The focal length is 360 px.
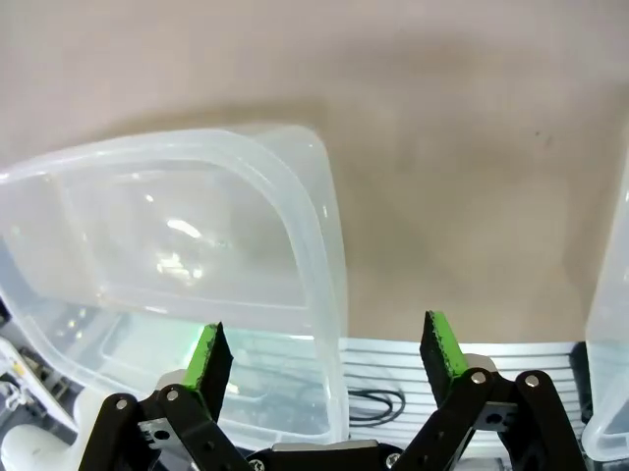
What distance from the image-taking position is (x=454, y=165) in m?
0.178

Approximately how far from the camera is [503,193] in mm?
177

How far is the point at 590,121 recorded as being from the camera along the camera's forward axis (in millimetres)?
139

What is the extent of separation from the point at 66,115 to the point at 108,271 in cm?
15.6

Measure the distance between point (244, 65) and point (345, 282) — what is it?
0.152m

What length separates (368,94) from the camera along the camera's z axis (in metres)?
0.172

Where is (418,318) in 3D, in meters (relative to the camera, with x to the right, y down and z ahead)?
(0.072, 0.053, 0.240)

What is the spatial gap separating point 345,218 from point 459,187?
0.070 m

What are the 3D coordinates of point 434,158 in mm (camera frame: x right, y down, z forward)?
(64, -45, 180)

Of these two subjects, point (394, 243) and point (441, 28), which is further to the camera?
point (394, 243)

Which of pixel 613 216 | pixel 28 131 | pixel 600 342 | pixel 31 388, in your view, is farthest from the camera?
pixel 31 388

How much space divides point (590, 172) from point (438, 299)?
127mm

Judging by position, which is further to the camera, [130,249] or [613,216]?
[130,249]

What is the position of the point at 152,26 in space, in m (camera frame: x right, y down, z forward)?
(-0.102, -0.136, 0.179)

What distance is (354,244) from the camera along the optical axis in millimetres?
223

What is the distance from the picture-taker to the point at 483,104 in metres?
0.157

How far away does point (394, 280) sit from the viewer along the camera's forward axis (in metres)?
0.228

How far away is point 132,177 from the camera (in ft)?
0.789

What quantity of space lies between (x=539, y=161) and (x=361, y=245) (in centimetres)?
11.8

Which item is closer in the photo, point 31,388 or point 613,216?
point 613,216

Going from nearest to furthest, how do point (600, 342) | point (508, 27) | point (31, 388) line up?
point (508, 27), point (600, 342), point (31, 388)

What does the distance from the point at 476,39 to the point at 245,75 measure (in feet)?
0.409

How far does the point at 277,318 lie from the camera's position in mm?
276
